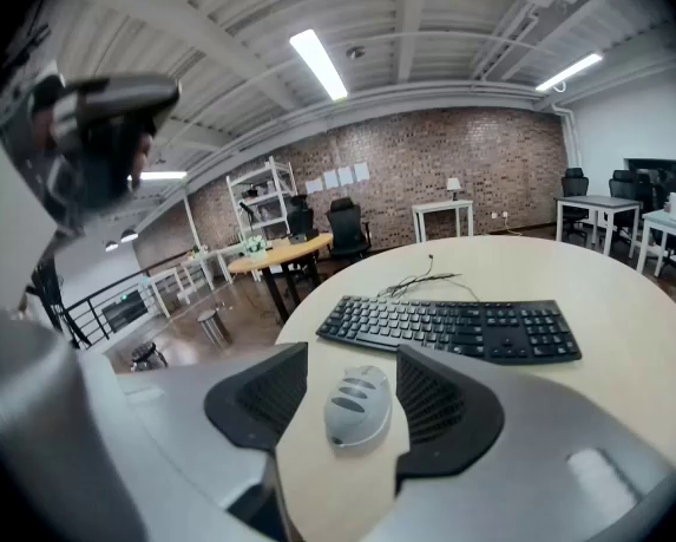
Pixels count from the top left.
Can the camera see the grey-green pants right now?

No

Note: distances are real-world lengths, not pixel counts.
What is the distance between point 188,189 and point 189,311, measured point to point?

Approx. 3.47 m

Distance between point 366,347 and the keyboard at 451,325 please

Approx. 0.15 m

